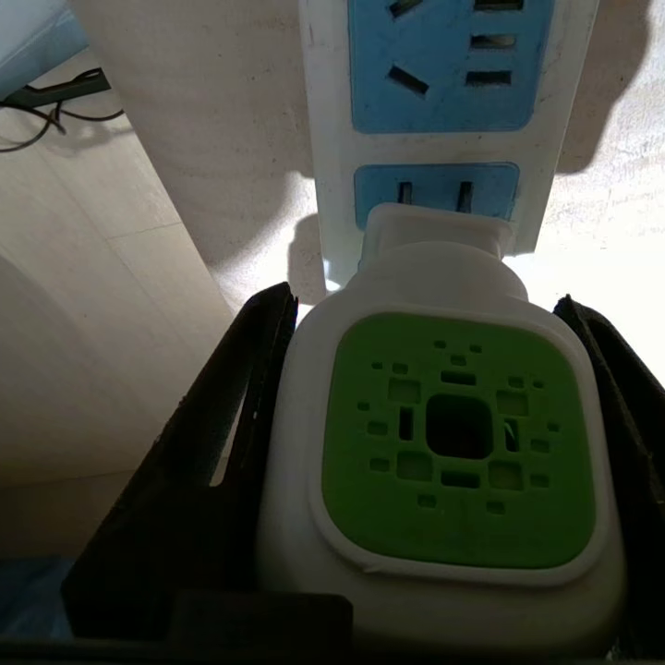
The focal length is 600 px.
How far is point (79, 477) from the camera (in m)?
1.999
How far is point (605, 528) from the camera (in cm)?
7.8
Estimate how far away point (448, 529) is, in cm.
7.5
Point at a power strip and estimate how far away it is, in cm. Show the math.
Pixel: (441, 121)
Edges: (310, 143), (562, 143)
Size in the image = 562 − 310 = 252 px
Actual size ≈ 5.3 cm
Depth = focal length × actual size ÷ size in the image = 600 × 5.3 ÷ 252 = 12.6 cm
